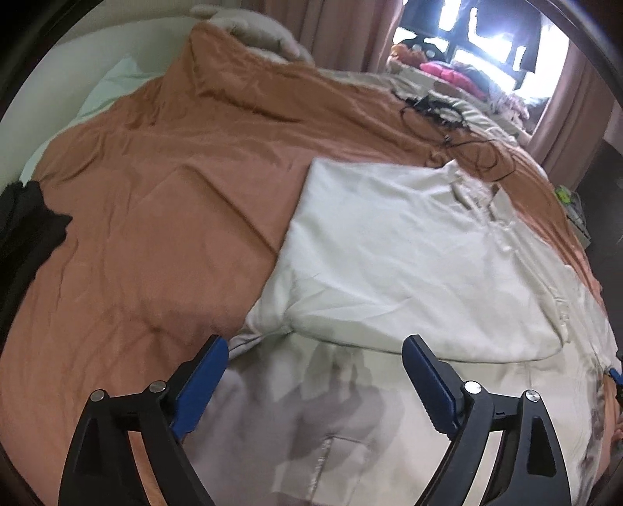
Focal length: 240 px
Checking: how far is the spot at pixel 375,268 from my camera right now?
Roughly 23.1 centimeters
Could you estimate how far the spot at pixel 180,377 is from the camera?
Roughly 7.4 centimeters
Let me check the distance from the spot at pixel 180,377 to the spot at pixel 294,453.
Roughly 9.9 centimeters
I'd like to know which is nearer the camera: the spot at pixel 506,198 or the spot at pixel 222,215.
The spot at pixel 222,215
I want to know how far the spot at pixel 150,117 is from the camera.
Roughly 42.9 centimeters
Where along the depth axis is the spot at pixel 298,218, counting from the camera?
Roughly 25.6 centimeters
